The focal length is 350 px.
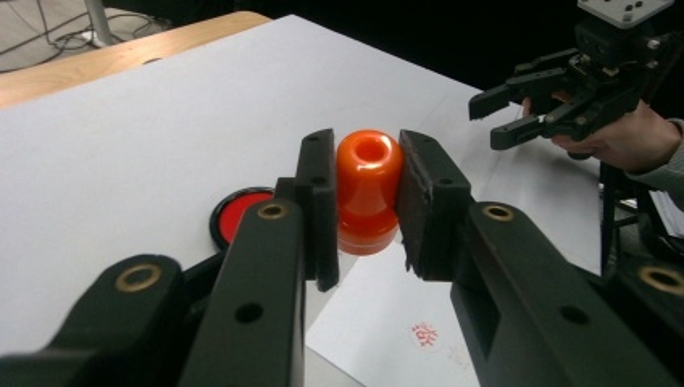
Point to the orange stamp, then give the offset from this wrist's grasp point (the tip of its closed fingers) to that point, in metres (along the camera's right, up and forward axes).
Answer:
[367, 192], offset (0.003, -0.004, -0.005)

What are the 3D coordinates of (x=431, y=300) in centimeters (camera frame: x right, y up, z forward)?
(6.1, -7.3, 23.9)

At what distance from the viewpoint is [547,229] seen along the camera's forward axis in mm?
312

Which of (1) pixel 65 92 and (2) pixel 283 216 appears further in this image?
(1) pixel 65 92

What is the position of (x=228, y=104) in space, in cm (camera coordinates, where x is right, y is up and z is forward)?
(-11.9, 9.4, 36.4)

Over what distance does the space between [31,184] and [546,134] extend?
402 millimetres

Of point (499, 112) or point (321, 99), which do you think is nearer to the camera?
point (321, 99)

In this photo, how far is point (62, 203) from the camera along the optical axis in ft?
0.791

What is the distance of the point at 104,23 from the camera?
154.1cm

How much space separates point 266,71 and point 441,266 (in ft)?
1.295

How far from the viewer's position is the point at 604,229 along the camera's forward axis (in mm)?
335

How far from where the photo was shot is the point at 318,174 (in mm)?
85

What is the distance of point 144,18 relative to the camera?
2.067 m

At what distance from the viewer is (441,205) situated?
82mm

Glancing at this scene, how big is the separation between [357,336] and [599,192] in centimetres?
31.9

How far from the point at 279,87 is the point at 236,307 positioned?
0.384 m

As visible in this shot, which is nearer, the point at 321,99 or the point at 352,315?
the point at 352,315

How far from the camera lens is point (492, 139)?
30.4cm
